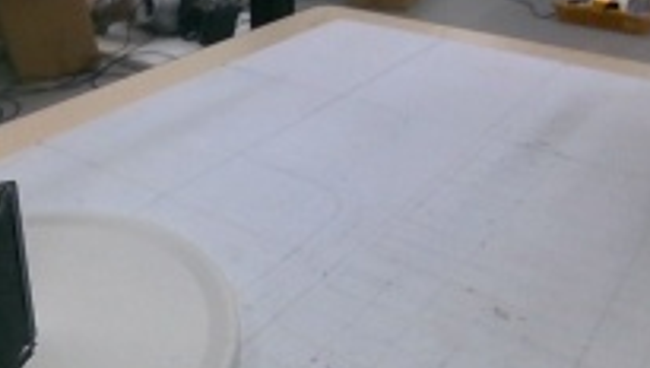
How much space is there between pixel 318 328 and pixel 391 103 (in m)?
0.28

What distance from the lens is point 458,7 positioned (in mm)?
3192

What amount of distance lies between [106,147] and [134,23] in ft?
7.39

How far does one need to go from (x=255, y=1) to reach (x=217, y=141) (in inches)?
47.39

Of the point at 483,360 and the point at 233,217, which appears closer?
the point at 483,360

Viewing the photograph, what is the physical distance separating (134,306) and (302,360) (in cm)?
8.2

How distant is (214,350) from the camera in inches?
11.55

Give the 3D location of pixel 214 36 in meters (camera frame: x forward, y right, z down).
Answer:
(2.551, -0.419, -0.552)

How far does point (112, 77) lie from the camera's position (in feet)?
7.65

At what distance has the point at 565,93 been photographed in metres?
0.59

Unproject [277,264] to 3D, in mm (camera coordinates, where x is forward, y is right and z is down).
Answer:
(365, -26, 43)

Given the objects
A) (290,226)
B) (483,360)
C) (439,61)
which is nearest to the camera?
(483,360)

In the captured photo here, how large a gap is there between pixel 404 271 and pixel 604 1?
9.537 ft

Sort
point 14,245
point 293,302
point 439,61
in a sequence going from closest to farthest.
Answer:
point 14,245
point 293,302
point 439,61

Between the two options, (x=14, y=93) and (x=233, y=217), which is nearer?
(x=233, y=217)

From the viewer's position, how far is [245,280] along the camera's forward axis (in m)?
0.35

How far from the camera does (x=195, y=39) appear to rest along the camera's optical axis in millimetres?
2574

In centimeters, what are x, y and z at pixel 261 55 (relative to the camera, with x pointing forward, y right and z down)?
(66.1, -6.2, -12.4)

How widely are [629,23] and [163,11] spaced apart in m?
1.88

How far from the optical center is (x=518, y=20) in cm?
302.4

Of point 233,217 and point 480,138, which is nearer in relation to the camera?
point 233,217

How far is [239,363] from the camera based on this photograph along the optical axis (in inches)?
11.84

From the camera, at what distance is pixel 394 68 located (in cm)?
63.7
